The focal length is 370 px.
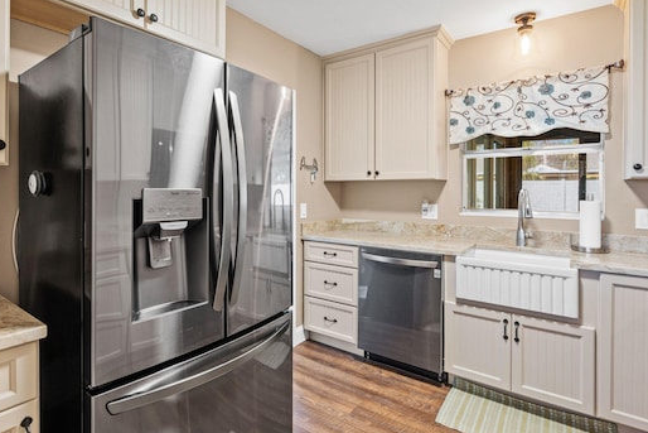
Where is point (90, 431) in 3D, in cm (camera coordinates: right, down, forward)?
(-67, 61, 102)

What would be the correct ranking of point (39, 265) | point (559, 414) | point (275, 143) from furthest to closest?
point (559, 414) → point (275, 143) → point (39, 265)

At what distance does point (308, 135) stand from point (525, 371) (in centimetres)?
227

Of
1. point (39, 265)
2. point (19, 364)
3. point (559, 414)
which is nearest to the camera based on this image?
point (19, 364)

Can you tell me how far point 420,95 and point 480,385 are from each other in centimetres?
207

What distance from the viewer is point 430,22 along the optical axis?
265 cm

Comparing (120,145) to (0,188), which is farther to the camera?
(0,188)

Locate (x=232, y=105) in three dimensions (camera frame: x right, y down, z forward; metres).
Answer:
(-0.34, -0.41, 1.34)

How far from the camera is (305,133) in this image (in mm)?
3151

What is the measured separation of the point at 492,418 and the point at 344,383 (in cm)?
89

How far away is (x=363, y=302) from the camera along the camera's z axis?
2.77 m

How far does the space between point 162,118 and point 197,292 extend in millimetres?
604

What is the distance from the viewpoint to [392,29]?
2.77 m

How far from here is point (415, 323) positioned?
2.56 m

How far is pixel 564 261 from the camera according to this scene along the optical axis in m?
2.36

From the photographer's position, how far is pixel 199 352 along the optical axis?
1.31 m

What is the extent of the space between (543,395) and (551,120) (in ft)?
5.73

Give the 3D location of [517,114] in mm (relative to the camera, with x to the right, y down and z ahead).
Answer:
(1384, -739, 2716)

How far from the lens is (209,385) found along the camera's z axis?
1.31 m

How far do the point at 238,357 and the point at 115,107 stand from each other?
98 cm

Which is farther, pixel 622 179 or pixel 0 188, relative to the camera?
pixel 622 179

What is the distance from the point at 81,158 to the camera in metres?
1.02

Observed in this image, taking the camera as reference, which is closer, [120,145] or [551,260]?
[120,145]
